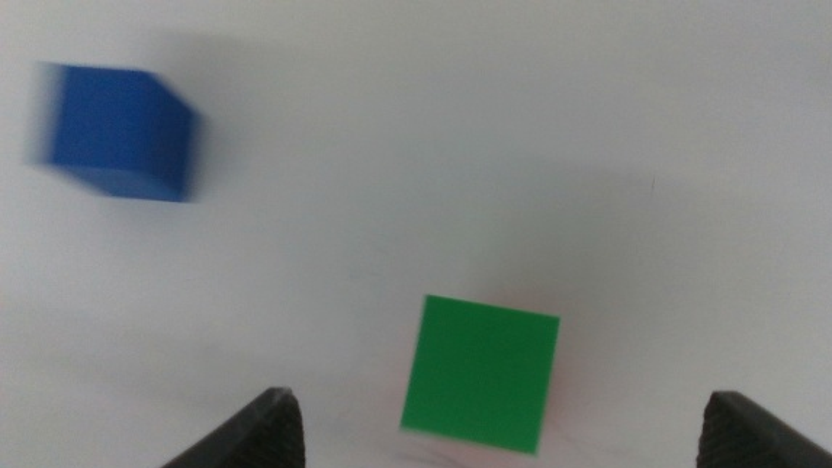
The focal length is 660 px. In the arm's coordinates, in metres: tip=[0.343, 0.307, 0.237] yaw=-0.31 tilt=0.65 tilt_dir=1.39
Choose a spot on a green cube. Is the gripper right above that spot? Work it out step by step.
Green cube: at (479, 374)
Going straight down, the gripper lands at: (518, 446)
Error right in the picture ≈ -0.013 m
Error up in the picture ≈ 0.025 m
Picture right, in the arm's axes = (cos(yaw), sin(yaw)) = (cos(-0.31), sin(-0.31)) = (0.952, -0.305)
Picture up, in the arm's axes = (-sin(yaw), cos(yaw)) = (0.305, 0.952)
Move = error right * picture right + error up * picture up = -0.013 * (0.952, -0.305) + 0.025 * (0.305, 0.952) = (-0.005, 0.028) m
Target = tip + move = (0.343, 0.307) + (-0.005, 0.028) = (0.338, 0.335) m
Distance to move = sqrt((-0.005)^2 + 0.028^2) = 0.028 m
Lined up (within 0.02 m)? 0.028 >= 0.02, so no
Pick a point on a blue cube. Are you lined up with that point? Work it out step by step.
Blue cube: at (119, 134)
Going straight down, the gripper lands at: (518, 446)
Error right in the picture ≈ -0.188 m
Error up in the picture ≈ 0.145 m
Picture right, in the arm's axes = (cos(yaw), sin(yaw)) = (cos(-0.31), sin(-0.31)) = (0.952, -0.305)
Picture up, in the arm's axes = (-sin(yaw), cos(yaw)) = (0.305, 0.952)
Move = error right * picture right + error up * picture up = -0.188 * (0.952, -0.305) + 0.145 * (0.305, 0.952) = (-0.135, 0.195) m
Target = tip + move = (0.343, 0.307) + (-0.135, 0.195) = (0.208, 0.502) m
Distance to move = sqrt((-0.135)^2 + 0.195^2) = 0.237 m
Lined up (within 0.02 m)? 0.237 >= 0.02, so no
